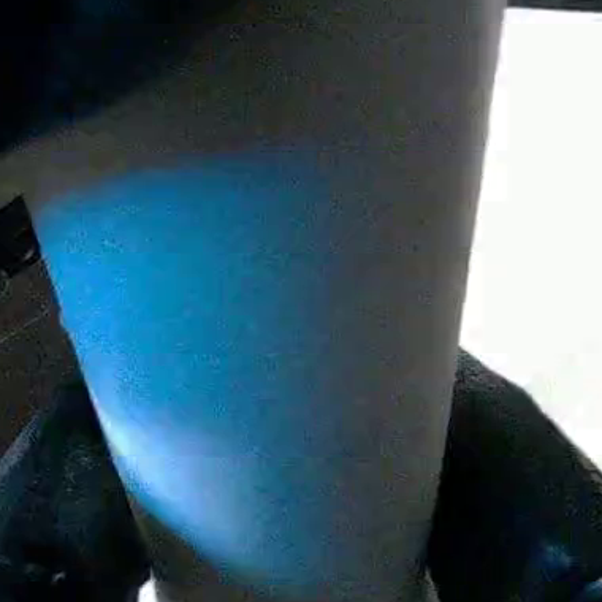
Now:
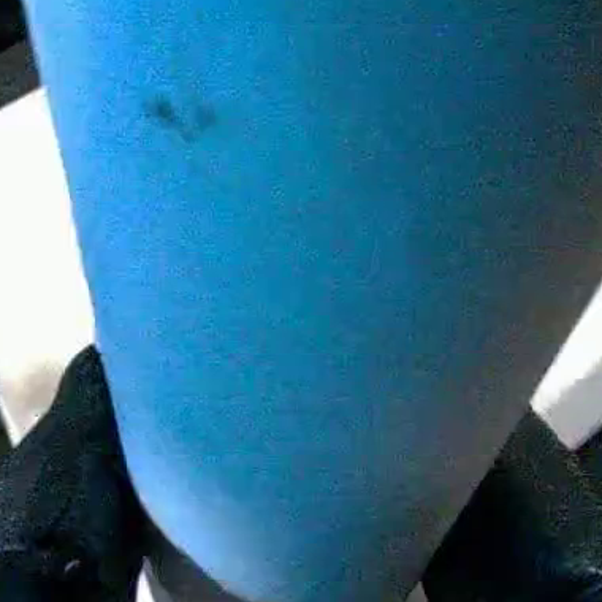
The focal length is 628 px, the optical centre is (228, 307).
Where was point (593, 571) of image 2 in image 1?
on the gripper
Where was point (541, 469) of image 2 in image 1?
on the gripper
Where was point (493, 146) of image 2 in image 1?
moved
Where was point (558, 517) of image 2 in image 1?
on the gripper
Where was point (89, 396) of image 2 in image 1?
on the gripper
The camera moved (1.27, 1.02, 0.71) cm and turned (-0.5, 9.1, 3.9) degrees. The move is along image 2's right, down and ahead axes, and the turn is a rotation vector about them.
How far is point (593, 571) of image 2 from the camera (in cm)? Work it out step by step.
In image 1: it moves with the camera, so can't triangulate
Estimated depth ~ 6.3 cm
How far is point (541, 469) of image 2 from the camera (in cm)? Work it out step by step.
In image 1: it moves with the camera, so can't triangulate
Estimated depth ~ 7.6 cm
